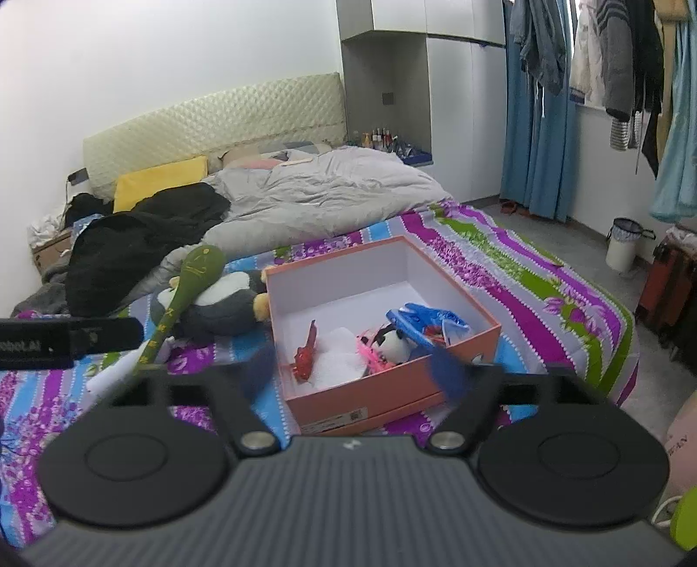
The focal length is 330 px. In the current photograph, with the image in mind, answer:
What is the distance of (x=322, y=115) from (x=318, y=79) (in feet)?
0.86

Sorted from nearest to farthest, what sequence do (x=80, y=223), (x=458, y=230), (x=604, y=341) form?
(x=604, y=341) → (x=458, y=230) → (x=80, y=223)

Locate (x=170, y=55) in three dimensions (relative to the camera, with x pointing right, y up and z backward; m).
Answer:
(-1.176, 1.400, -1.505)

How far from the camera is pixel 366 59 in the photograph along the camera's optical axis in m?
1.93

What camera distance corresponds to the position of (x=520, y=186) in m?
2.25

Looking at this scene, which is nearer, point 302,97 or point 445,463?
point 445,463

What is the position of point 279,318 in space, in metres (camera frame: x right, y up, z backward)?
(-0.154, -0.099, -0.674)

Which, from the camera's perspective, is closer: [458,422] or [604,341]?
[458,422]

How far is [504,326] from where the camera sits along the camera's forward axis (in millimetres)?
566

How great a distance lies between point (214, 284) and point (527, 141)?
2.35m

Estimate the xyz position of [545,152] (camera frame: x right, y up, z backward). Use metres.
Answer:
(1.357, 0.837, -1.875)

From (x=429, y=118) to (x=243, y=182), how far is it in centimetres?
129.7

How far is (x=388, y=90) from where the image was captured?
2.10 meters

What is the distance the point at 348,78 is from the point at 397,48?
0.42m

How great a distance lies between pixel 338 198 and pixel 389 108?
1484mm

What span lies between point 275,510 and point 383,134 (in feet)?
7.76

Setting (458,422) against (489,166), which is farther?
(489,166)

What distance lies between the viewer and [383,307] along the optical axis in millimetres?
675

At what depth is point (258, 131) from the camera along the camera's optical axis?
1.91 metres

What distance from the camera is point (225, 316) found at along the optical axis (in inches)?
22.67

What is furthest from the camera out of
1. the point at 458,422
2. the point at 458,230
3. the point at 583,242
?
the point at 583,242

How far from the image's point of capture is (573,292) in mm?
620

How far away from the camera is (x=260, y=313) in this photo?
585 millimetres
